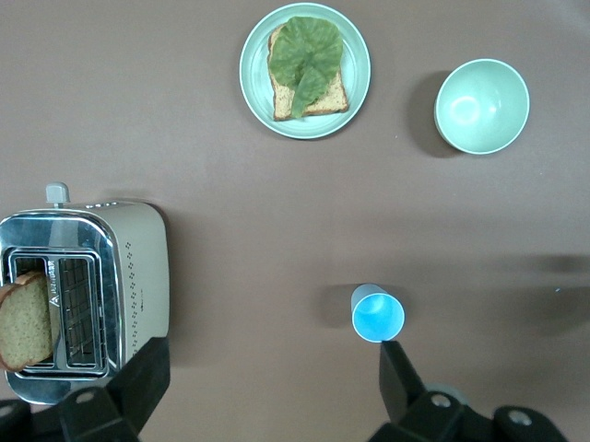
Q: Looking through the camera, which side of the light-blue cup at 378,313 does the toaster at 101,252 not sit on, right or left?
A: right
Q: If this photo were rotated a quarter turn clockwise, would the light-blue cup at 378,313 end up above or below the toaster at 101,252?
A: below
